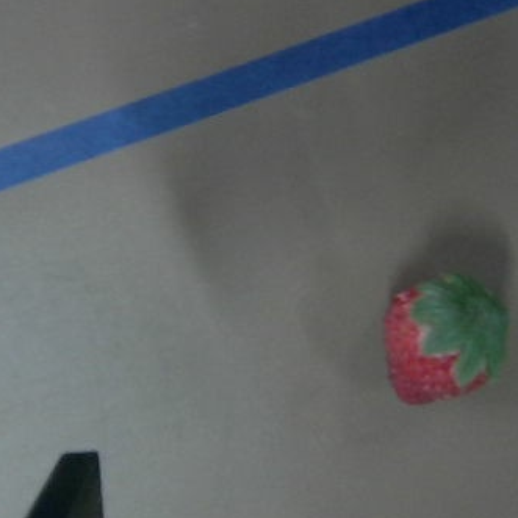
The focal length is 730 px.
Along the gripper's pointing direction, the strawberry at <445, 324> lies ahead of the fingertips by 0.023 meters.
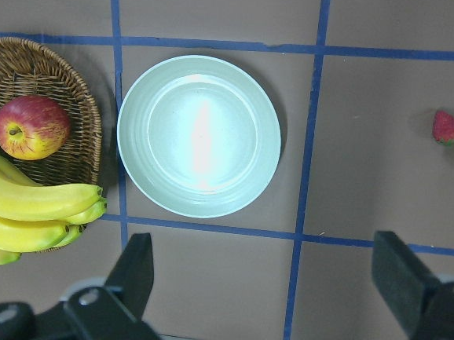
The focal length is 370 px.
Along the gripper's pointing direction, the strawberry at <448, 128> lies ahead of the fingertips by 0.251 meters.
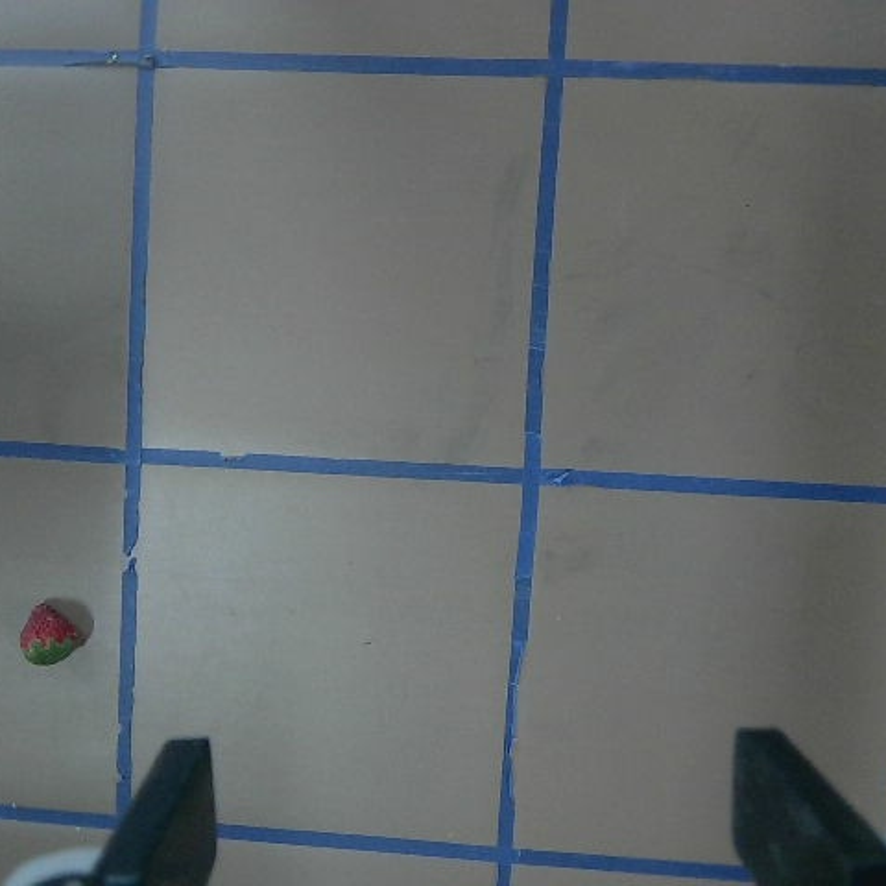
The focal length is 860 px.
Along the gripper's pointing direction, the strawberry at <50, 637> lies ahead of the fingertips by 0.347 meters.
